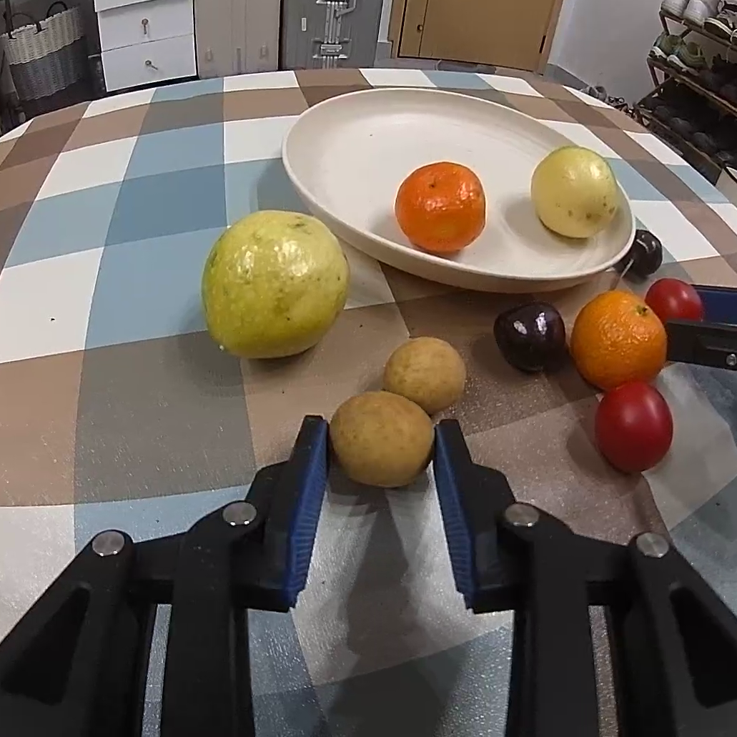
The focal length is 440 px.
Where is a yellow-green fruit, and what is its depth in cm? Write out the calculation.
Position in the image: (275, 277)
Endpoints: (201, 284), (347, 284)
Size in the image = 347 - 201 = 146 px
Real size ≈ 4.6 cm
Distance = focal length · real size / size in the image = 440 · 4.6 / 146 = 13.9 cm
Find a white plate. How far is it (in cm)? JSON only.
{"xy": [350, 151], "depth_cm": 25.6}
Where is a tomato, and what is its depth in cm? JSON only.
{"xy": [632, 419], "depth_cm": 12.6}
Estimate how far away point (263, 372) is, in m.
0.15
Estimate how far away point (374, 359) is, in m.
0.16
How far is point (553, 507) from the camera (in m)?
0.13
